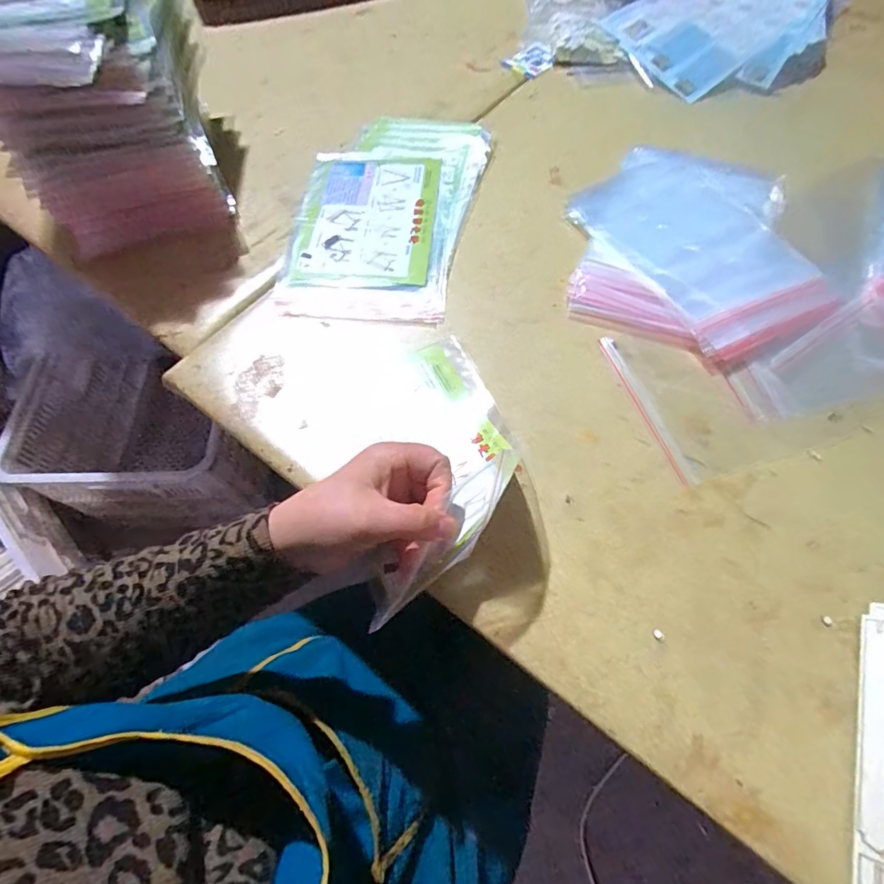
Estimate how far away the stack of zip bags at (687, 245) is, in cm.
50.6
